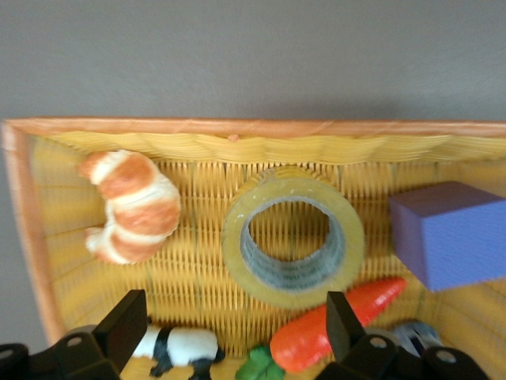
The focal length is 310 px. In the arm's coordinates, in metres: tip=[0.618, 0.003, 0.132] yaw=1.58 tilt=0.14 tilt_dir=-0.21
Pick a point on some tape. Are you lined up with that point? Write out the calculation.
Tape: at (296, 284)
Where the gripper would land: (245, 247)
Offset right in the image ≈ 0.042 m
Offset up in the image ≈ -0.036 m
Image right, in the arm's axes = (cos(yaw), sin(yaw)) = (cos(1.58), sin(1.58)) = (-0.009, 1.000)
Image up, in the arm's axes = (-sin(yaw), cos(yaw)) = (-1.000, -0.009)
Move = offset right × image right + offset up × image up = 0.042 × (-0.009, 1.000) + (-0.036) × (-1.000, -0.009) = (0.036, 0.042) m
Target = tip + move = (0.618, 0.003) + (0.036, 0.042) = (0.654, 0.045) m
Length of the move = √(0.036² + 0.042²) = 0.055 m
Lined up (within 0.02 m)? 0.055 ≥ 0.02, so no
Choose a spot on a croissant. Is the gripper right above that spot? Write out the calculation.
Croissant: at (143, 201)
Where the gripper would land: (245, 247)
Offset right in the image ≈ -0.078 m
Offset up in the image ≈ 0.040 m
Image right, in the arm's axes = (cos(yaw), sin(yaw)) = (cos(1.58), sin(1.58)) = (-0.009, 1.000)
Image up, in the arm's axes = (-sin(yaw), cos(yaw)) = (-1.000, -0.009)
Move = offset right × image right + offset up × image up = -0.078 × (-0.009, 1.000) + 0.040 × (-1.000, -0.009) = (-0.039, -0.078) m
Target = tip + move = (0.618, 0.003) + (-0.039, -0.078) = (0.579, -0.075) m
Length of the move = √((-0.039)² + (-0.078)²) = 0.087 m
Lined up (within 0.02 m)? 0.087 ≥ 0.02, so no
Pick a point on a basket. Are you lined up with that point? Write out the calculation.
Basket: at (373, 160)
Where the gripper would land: (245, 247)
Offset right in the image ≈ 0.109 m
Offset up in the image ≈ 0.065 m
Image right, in the arm's axes = (cos(yaw), sin(yaw)) = (cos(1.58), sin(1.58)) = (-0.009, 1.000)
Image up, in the arm's axes = (-sin(yaw), cos(yaw)) = (-1.000, -0.009)
Move = offset right × image right + offset up × image up = 0.109 × (-0.009, 1.000) + 0.065 × (-1.000, -0.009) = (-0.066, 0.108) m
Target = tip + move = (0.618, 0.003) + (-0.066, 0.108) = (0.552, 0.111) m
Length of the move = √((-0.066)² + 0.108²) = 0.127 m
Lined up (within 0.02 m)? 0.127 ≥ 0.02, so no
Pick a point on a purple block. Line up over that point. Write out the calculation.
Purple block: at (448, 226)
Where the gripper would land: (245, 247)
Offset right in the image ≈ 0.146 m
Offset up in the image ≈ 0.025 m
Image right, in the arm's axes = (cos(yaw), sin(yaw)) = (cos(1.58), sin(1.58)) = (-0.009, 1.000)
Image up, in the arm's axes = (-sin(yaw), cos(yaw)) = (-1.000, -0.009)
Move = offset right × image right + offset up × image up = 0.146 × (-0.009, 1.000) + 0.025 × (-1.000, -0.009) = (-0.026, 0.146) m
Target = tip + move = (0.618, 0.003) + (-0.026, 0.146) = (0.592, 0.149) m
Length of the move = √((-0.026)² + 0.146²) = 0.148 m
Lined up already (within 0.02 m)? 0.148 ≥ 0.02, so no
